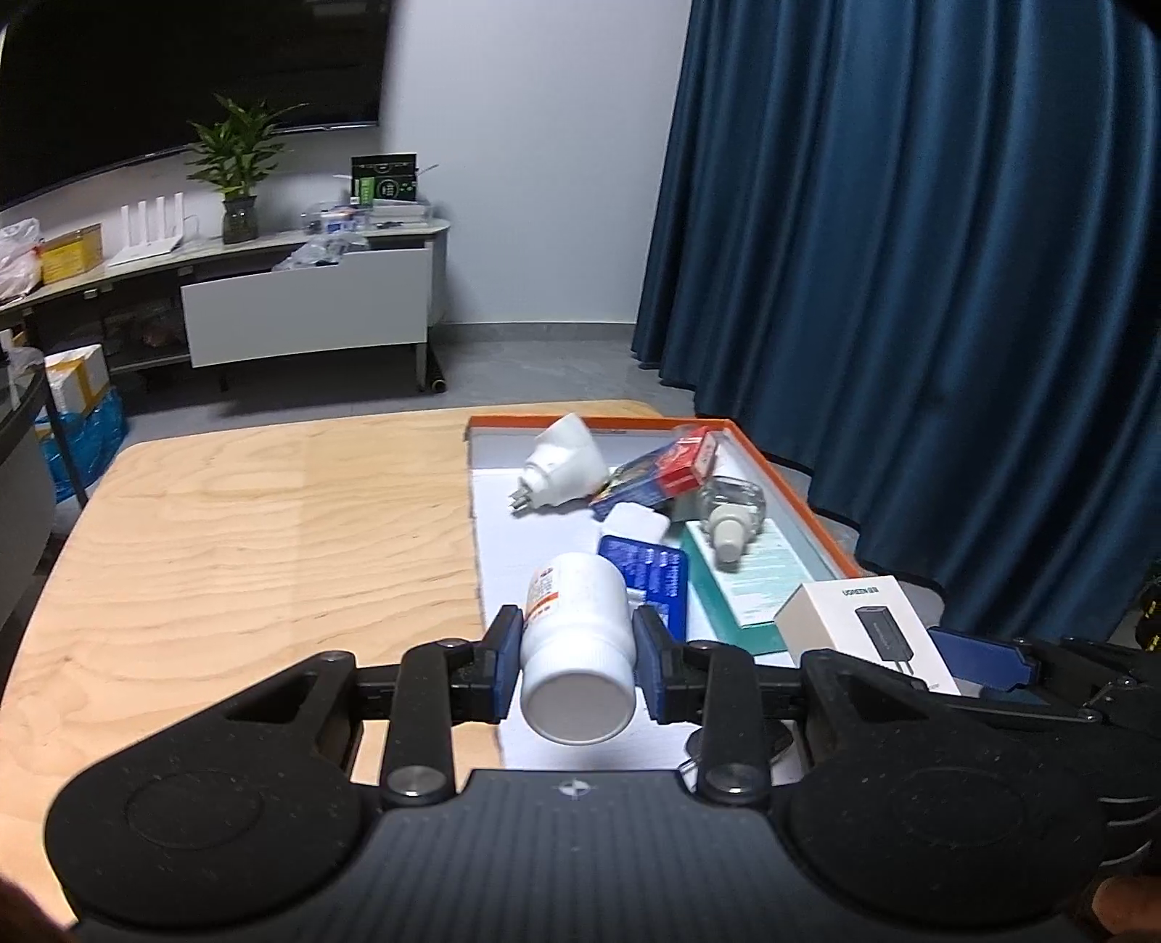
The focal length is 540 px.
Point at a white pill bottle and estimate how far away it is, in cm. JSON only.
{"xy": [577, 646], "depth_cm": 12.8}
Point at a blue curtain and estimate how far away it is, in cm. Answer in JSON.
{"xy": [944, 291], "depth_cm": 78.0}
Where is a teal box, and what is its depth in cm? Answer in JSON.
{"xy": [755, 581], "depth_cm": 31.7}
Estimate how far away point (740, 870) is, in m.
0.044
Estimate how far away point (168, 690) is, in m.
0.224
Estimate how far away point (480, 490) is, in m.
0.414
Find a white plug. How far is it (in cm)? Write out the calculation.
Position in the image: (563, 465)
Opposite edges: (511, 493), (598, 445)
Apparent span = √((598 - 511)² + (493 - 445)²) = 99 px
True span ≈ 7.2 cm
Distance = focal length · true span / apparent span = 540 · 7.2 / 99 = 39.3 cm
